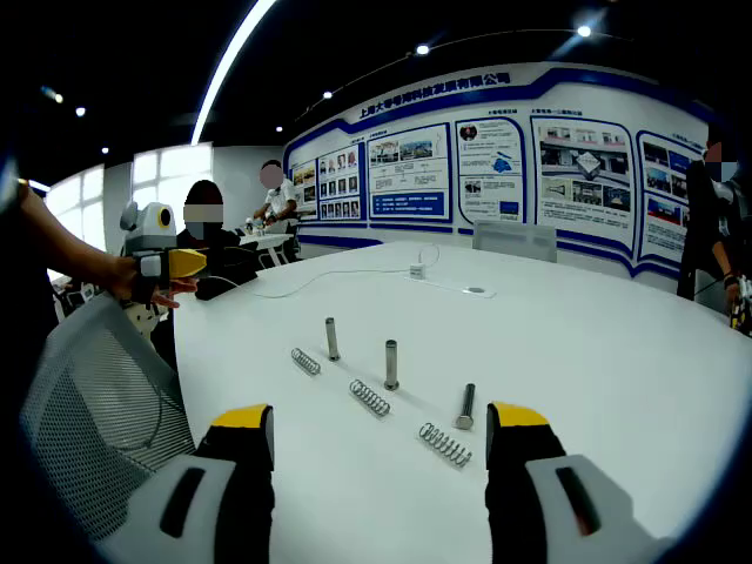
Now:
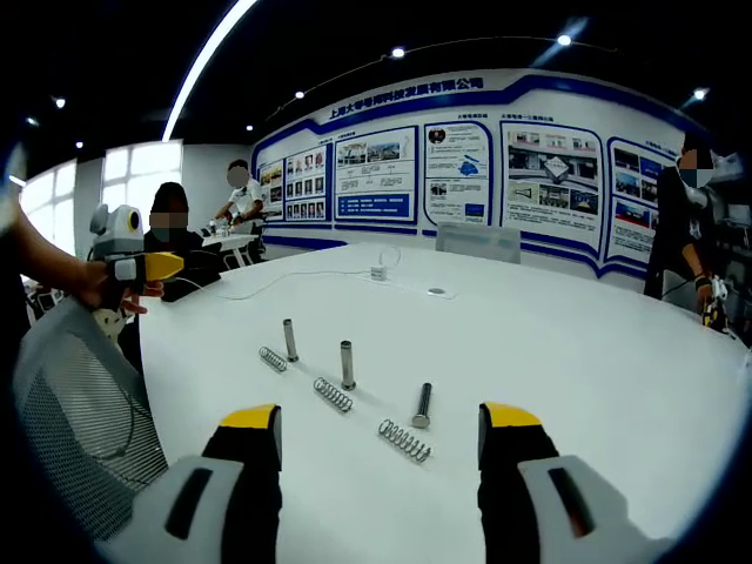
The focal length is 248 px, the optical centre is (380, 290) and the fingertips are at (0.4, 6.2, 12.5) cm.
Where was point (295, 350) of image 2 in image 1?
[336, 349]
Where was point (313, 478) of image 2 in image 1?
[347, 482]
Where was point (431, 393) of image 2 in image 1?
[474, 394]
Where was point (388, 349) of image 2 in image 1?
[430, 349]
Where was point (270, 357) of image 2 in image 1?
[302, 360]
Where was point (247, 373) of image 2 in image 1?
[279, 373]
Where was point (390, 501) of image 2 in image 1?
[427, 506]
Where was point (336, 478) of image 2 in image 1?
[372, 482]
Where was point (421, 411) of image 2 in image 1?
[465, 412]
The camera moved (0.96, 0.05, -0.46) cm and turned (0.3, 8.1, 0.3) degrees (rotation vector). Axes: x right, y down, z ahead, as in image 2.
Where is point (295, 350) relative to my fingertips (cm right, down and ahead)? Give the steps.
In image 1: (336, 349)
Lens distortion: small
Without the rotation = (336, 349) rotated by (-0.3, -8.1, -0.3) degrees = (299, 353)
Parallax in x = 299 - 295 = 4 px, too small to triangulate
Depth ~ 30.8 cm
Right of the camera ~ -11.2 cm
Down from the camera ~ 8.0 cm
Offset = (right, down, depth) - fingertips = (-11.2, 8.0, 30.8) - (0.4, 6.2, 12.5) = (-11.6, 1.8, 18.3) cm
Between the fingers? no
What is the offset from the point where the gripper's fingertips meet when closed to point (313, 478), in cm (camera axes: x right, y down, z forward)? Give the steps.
In image 1: (347, 482)
Lens distortion: too large to triangulate
Depth ~ 14.8 cm
Right of the camera ~ -5.3 cm
Down from the camera ~ 14.8 cm
Offset = (right, down, depth) - fingertips = (-5.3, 14.8, 14.8) - (0.4, 6.2, 12.5) = (-5.7, 8.6, 2.3) cm
Between the fingers? no
